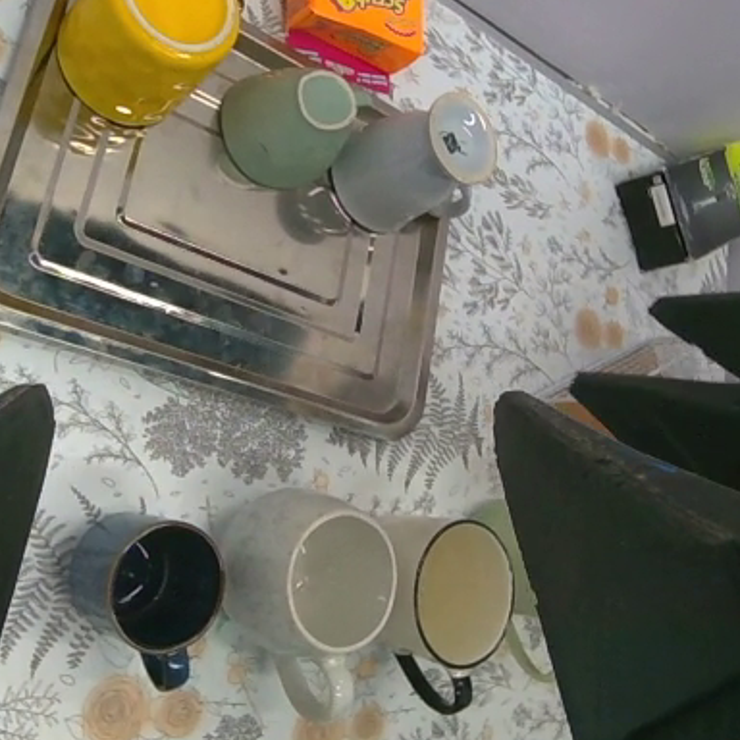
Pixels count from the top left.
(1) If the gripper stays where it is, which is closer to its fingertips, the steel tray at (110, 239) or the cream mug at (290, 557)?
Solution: The cream mug.
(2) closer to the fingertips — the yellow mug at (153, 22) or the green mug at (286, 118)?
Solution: The yellow mug.
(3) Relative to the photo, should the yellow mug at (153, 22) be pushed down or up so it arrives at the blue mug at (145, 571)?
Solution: Down.
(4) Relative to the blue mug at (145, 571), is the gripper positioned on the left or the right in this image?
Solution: Right.
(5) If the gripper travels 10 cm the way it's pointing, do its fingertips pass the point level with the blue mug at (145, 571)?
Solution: Yes.
